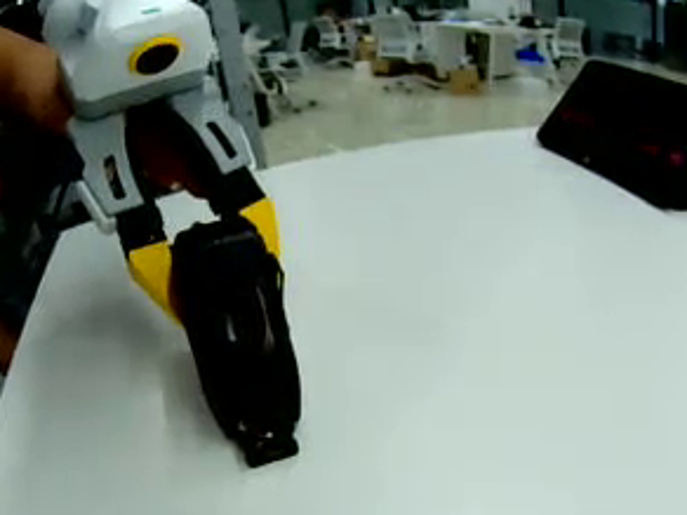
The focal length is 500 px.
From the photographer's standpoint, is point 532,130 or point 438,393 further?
point 532,130

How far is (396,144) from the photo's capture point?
1.996ft

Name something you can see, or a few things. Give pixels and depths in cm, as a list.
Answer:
- dark tablet (643,125): 46.2 cm

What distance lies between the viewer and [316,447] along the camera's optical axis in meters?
0.210

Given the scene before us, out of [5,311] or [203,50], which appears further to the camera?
[5,311]

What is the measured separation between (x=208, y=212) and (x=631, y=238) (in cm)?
39.7

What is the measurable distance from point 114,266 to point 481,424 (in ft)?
1.076

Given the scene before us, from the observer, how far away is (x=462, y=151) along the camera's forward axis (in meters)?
0.573

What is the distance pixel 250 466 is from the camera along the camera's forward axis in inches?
7.91

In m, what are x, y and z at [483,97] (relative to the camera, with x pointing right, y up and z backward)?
(1.168, 1.351, -3.888)

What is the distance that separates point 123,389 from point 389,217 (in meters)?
0.253

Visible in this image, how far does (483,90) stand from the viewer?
4.121m

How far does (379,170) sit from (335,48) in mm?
5213

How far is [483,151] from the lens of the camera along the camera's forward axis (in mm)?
568

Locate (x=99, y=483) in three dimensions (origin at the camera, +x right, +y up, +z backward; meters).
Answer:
(-0.113, -0.103, -0.195)

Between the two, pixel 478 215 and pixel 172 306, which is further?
pixel 478 215

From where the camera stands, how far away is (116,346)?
0.294 m

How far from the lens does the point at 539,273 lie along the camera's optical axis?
0.323m
